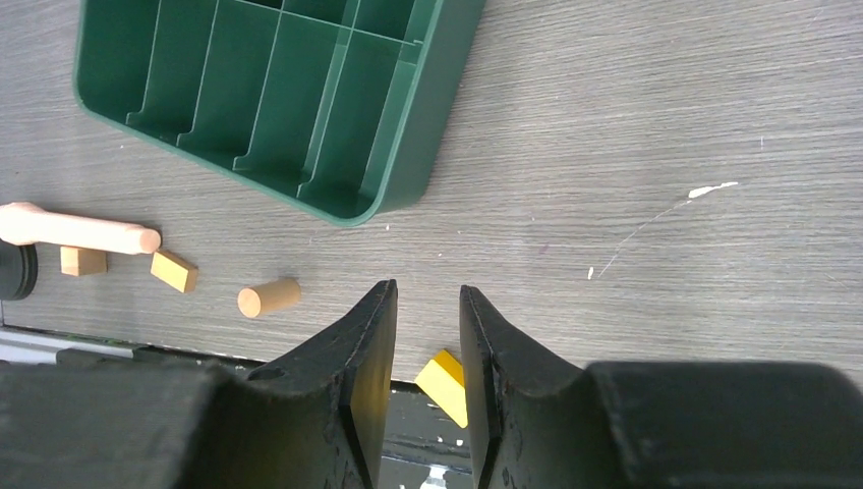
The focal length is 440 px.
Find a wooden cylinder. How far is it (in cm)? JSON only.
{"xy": [270, 296], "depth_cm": 36.3}
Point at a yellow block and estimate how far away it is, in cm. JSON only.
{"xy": [445, 385], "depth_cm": 32.6}
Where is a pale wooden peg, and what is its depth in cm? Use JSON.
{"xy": [76, 230], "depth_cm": 46.3}
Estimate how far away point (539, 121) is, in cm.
30.6
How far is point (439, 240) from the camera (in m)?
0.343
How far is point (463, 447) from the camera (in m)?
0.352
